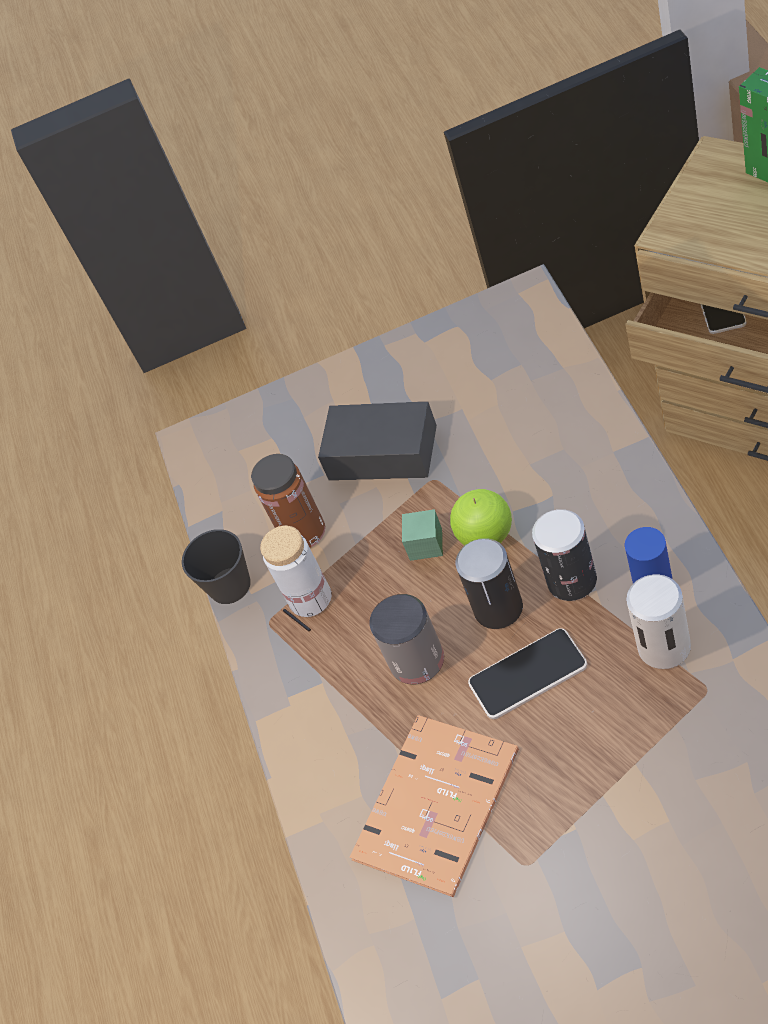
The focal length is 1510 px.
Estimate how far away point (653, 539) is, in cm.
189.2
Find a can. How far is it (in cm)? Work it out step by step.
Location: (659, 621)
Opposite edges: (633, 627), (685, 615)
Size in the image = sqrt((685 - 633)^2 + (627 - 615)^2) = 53 px
True size: about 6.3 cm
Depth = focal length * true size / size in the image = 1510 * 6.3 / 53 = 179.5 cm
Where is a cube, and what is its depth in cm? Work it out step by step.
Location: (422, 535)
Opposite edges: (418, 512), (425, 558)
Size in the image = sqrt((425 - 418)^2 + (558 - 512)^2) = 47 px
True size: about 6.3 cm
Depth = focal length * true size / size in the image = 1510 * 6.3 / 47 = 202.4 cm
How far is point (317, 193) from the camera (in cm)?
402.0
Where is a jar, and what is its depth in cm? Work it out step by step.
Location: (287, 497)
Opposite edges: (267, 512), (309, 491)
Size in the image = sqrt((309 - 267)^2 + (512 - 491)^2) = 47 px
True size: about 6.4 cm
Depth = focal length * true size / size in the image = 1510 * 6.4 / 47 = 205.6 cm
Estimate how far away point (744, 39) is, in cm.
334.0
